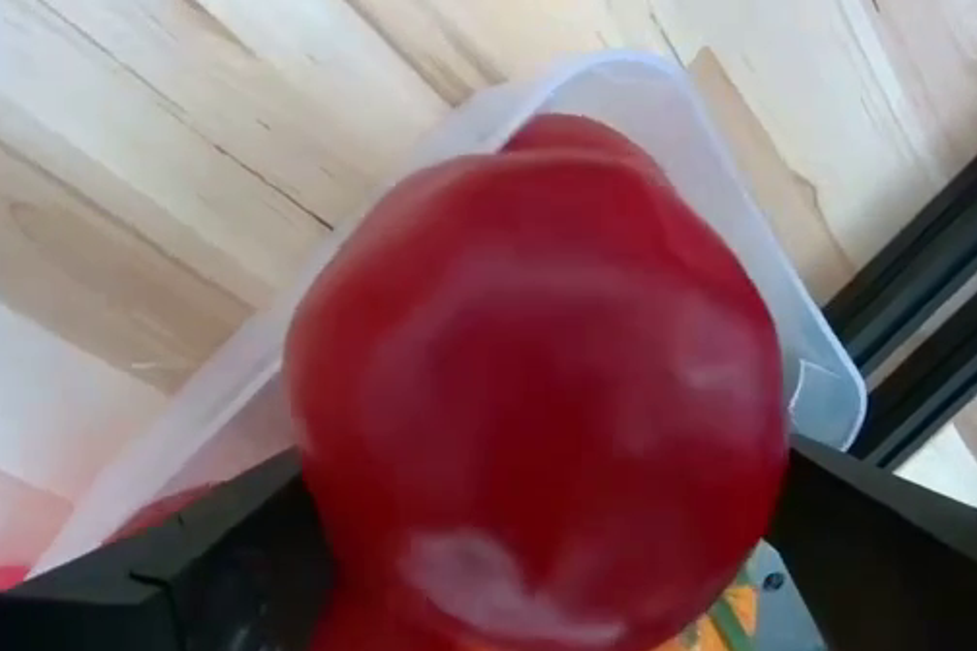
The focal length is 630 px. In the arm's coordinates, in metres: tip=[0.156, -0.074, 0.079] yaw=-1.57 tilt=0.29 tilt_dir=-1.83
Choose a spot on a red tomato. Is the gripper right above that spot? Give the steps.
Red tomato: at (535, 378)
Where the gripper would land: (447, 294)
Error right in the picture ≈ -0.014 m (measured in the arm's xy plane; from this camera angle, the point appears right of the landing spot)
Error up in the picture ≈ 0.030 m (measured in the arm's xy plane; from this camera angle, the point appears below the landing spot)
Picture right, in the arm's axes = (cos(yaw), sin(yaw)) = (cos(-1.57), sin(-1.57)) = (0.001, -1.000)
Picture up, in the arm's axes = (-sin(yaw), cos(yaw)) = (1.000, 0.001)
Move = error right * picture right + error up * picture up = -0.014 * (0.001, -1.000) + 0.030 * (1.000, 0.001) = (0.030, 0.014) m
Goal = tip + move = (0.156, -0.074) + (0.030, 0.014) = (0.186, -0.060) m
Distance to move = sqrt(0.030^2 + 0.014^2) = 0.033 m
Lined up (within 0.02 m)? 0.033 >= 0.02, so no
